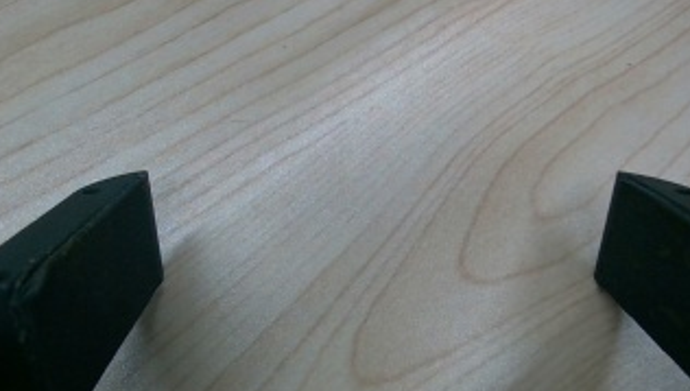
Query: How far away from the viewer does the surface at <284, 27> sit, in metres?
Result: The depth is 0.14 m.
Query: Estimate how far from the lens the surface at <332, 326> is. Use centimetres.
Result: Roughly 10 cm from the viewpoint.
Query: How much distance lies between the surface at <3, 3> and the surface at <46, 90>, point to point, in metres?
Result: I get 0.04 m.
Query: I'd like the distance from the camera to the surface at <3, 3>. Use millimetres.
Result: It's roughly 137 mm from the lens.
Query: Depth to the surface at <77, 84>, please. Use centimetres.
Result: I'd say 13 cm.
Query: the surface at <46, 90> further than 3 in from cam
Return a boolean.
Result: True
